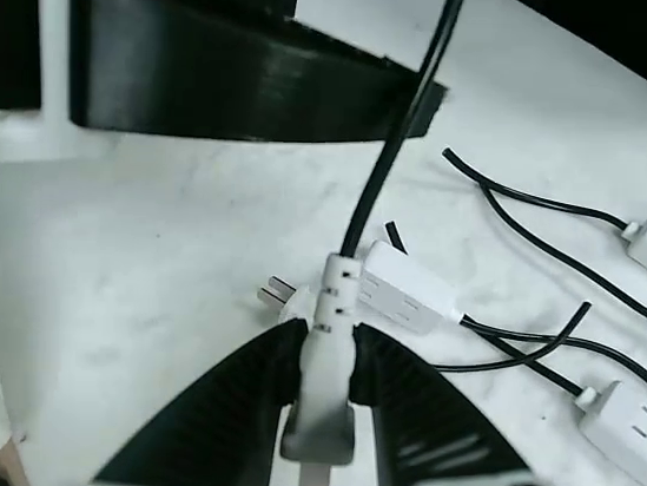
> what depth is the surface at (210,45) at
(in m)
0.102 metres
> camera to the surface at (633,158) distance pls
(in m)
0.377 metres
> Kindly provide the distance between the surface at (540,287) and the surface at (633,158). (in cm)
15.3 centimetres
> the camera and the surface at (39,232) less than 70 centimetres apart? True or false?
True
